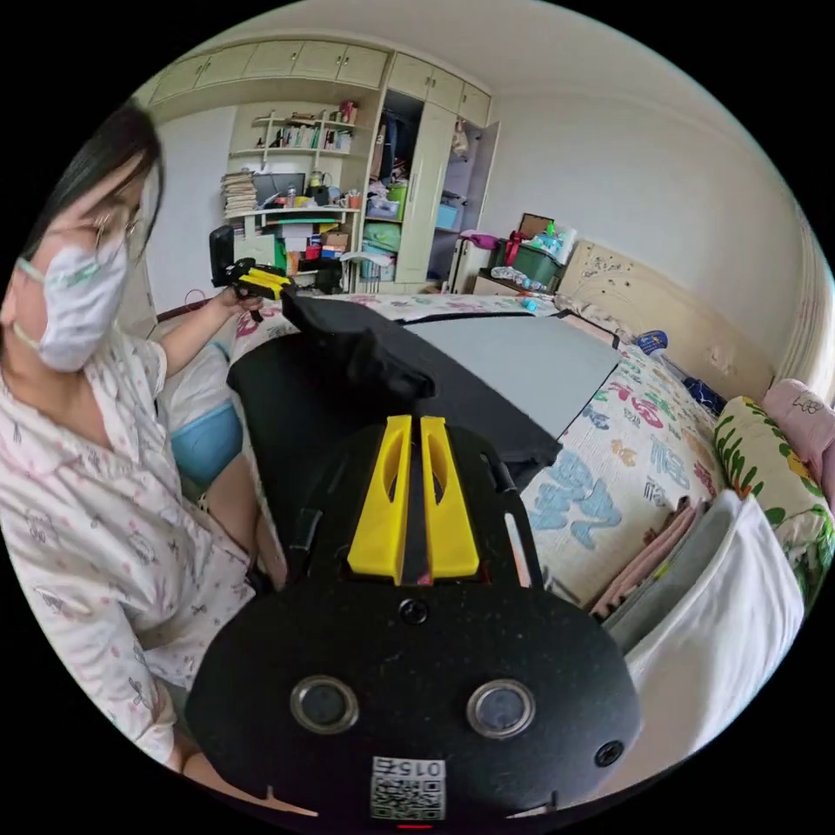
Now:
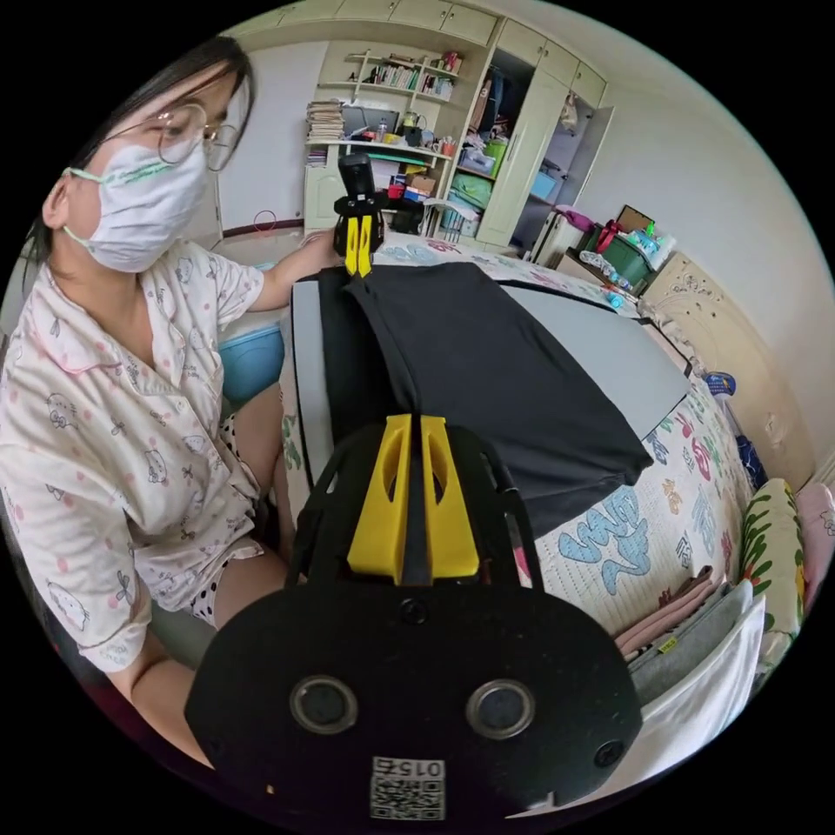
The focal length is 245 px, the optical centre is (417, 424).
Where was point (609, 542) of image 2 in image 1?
[570, 507]
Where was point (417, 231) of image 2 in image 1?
[339, 287]
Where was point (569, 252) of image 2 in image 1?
[481, 273]
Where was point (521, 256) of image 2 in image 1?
[439, 287]
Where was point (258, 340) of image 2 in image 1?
[213, 420]
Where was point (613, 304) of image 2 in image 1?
[529, 309]
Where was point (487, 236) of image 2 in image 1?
[405, 276]
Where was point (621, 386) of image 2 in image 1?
[547, 378]
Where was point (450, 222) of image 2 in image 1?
[369, 271]
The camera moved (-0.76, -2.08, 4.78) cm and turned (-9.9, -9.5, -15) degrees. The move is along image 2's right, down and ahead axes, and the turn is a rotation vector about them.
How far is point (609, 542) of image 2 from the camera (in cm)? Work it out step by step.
Match in image 1: (570, 507)
Lens distortion: too large to triangulate
Depth ≈ 21.7 cm
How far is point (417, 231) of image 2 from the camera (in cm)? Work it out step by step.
Match in image 1: (339, 287)
Lens distortion: too large to triangulate
Depth ≈ 171.3 cm
